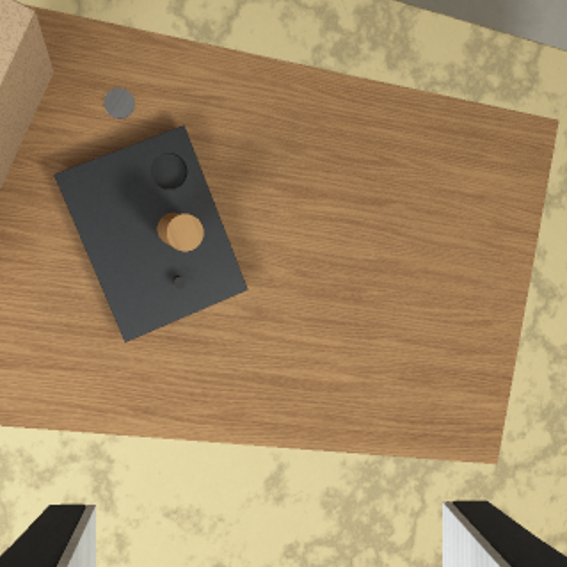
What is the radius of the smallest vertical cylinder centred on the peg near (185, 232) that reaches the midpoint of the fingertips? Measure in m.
0.053
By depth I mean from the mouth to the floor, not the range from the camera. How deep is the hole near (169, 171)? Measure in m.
0.010
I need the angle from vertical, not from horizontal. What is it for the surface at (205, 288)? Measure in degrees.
90
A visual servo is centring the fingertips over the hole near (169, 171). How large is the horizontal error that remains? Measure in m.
0.093
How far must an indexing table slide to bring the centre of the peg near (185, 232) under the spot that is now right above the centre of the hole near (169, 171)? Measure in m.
0.045
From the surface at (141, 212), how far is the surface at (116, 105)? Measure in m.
0.089
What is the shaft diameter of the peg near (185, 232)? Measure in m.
0.026
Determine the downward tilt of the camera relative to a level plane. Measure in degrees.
72
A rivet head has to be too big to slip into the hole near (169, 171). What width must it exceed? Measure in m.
0.029
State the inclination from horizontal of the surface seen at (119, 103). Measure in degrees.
0
